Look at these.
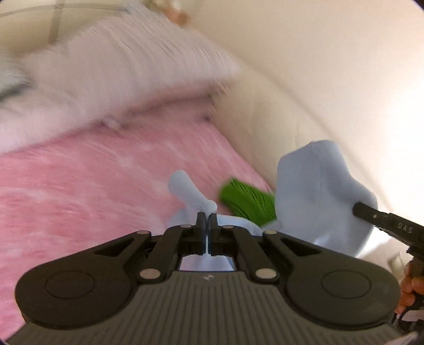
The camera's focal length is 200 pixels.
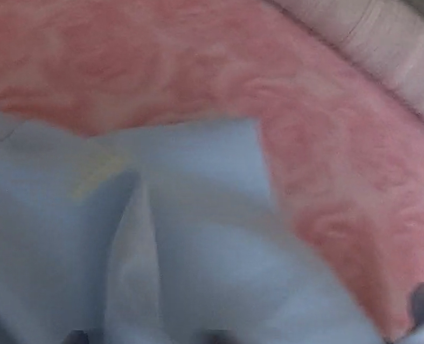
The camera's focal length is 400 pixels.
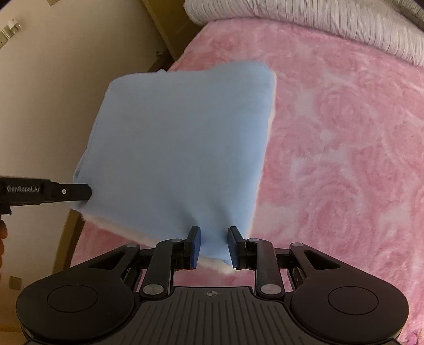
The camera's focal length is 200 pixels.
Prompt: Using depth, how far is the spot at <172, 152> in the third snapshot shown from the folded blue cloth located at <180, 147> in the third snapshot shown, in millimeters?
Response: 10 millimeters

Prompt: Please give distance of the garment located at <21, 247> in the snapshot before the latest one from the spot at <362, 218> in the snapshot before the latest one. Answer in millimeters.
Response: 245 millimeters

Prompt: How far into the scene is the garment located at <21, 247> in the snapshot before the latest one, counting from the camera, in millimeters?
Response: 150 millimeters

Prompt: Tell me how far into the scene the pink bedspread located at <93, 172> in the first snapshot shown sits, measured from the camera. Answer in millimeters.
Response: 435 millimeters

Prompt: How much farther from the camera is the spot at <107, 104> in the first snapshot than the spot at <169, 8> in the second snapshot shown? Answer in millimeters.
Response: 90 millimeters

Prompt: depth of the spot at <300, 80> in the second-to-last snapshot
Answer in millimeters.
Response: 368 millimeters

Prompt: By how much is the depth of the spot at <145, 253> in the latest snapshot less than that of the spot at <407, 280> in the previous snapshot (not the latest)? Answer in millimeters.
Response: 203 millimeters

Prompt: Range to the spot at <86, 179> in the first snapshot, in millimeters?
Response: 415 millimeters

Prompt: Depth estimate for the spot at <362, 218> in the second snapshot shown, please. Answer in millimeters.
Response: 299 millimeters

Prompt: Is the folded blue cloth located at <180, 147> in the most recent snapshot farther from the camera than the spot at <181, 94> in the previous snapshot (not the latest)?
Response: nope

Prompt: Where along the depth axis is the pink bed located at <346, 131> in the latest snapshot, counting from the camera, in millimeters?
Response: 251 millimeters

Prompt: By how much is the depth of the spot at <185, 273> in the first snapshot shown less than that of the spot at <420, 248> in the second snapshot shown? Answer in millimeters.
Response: 251 millimeters

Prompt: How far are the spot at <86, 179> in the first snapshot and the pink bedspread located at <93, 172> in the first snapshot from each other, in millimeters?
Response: 26 millimeters

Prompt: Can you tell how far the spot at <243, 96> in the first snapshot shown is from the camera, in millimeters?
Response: 700 millimeters

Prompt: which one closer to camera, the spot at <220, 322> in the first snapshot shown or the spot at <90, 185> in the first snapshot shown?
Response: the spot at <220, 322> in the first snapshot shown

